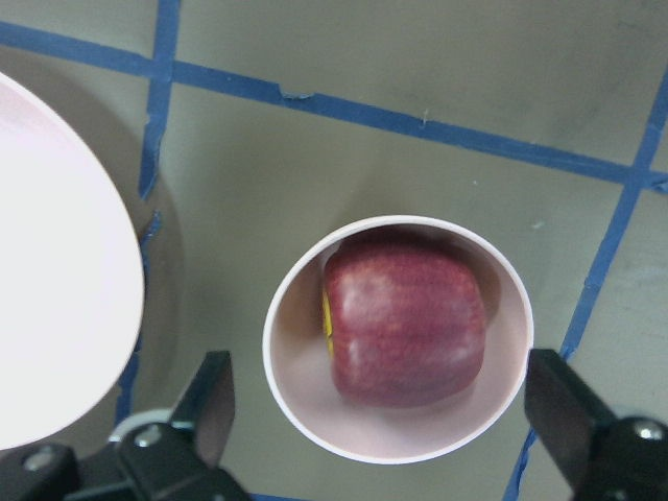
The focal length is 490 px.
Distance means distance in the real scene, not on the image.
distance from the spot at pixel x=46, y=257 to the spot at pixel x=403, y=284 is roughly 17.6 cm
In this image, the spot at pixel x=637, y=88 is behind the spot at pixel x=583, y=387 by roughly 11.8 cm.
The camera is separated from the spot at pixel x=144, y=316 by 25.7 cm.
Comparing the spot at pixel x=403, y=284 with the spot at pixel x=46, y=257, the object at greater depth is the spot at pixel x=46, y=257.
